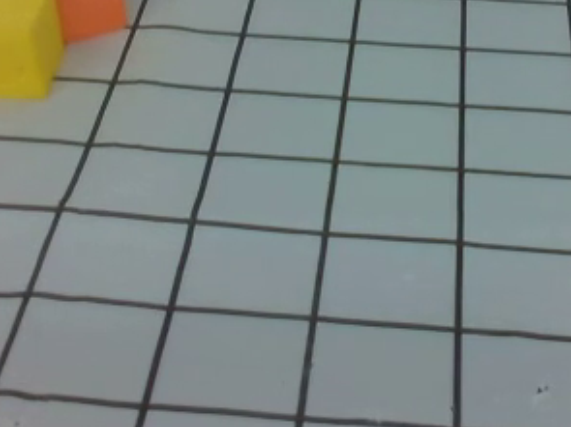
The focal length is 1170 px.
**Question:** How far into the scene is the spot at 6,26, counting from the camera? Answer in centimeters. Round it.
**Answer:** 47 centimeters

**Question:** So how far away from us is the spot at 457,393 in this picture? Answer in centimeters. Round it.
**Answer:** 39 centimeters

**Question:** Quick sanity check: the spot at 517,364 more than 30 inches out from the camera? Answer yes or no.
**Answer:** no

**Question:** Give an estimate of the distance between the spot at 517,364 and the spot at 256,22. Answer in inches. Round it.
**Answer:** 8 inches

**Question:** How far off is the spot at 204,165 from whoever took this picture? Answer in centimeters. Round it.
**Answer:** 46 centimeters

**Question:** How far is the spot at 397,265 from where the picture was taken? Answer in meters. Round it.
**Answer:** 0.42 meters

